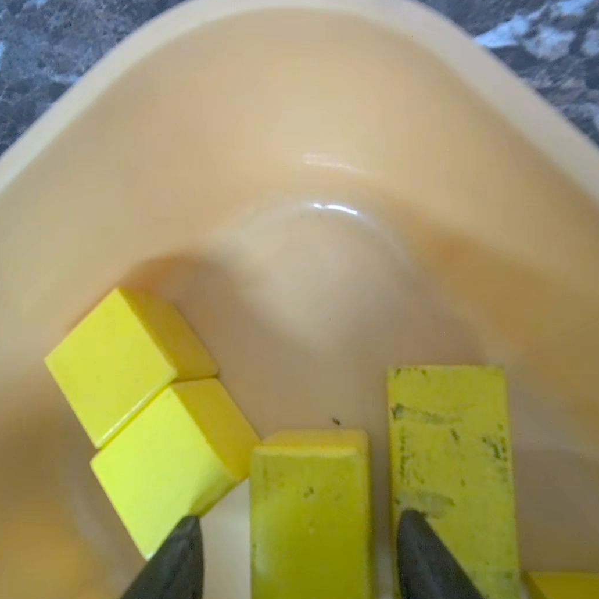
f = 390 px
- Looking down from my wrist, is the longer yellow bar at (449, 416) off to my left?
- no
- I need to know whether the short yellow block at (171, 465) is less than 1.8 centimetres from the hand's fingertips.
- no
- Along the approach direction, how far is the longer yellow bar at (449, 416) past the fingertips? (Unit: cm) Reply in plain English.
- The forward distance from the fingertips along the gripper's axis to the longer yellow bar at (449, 416) is 1.7 centimetres.
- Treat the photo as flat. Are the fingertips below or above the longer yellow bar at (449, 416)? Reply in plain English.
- The fingertips appear below the longer yellow bar at (449, 416) in the photo.
